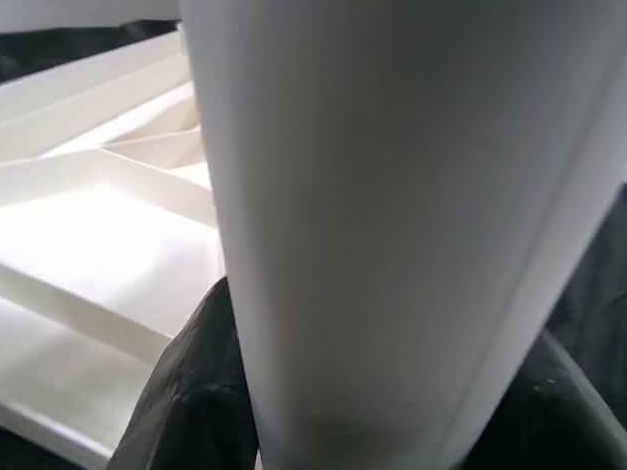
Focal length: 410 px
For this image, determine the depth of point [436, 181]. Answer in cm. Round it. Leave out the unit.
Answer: 4
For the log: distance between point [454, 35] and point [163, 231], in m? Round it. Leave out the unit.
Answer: 0.32
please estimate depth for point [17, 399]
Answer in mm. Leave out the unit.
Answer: 198
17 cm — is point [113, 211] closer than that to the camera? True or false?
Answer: false
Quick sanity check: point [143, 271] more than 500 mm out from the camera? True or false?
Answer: false
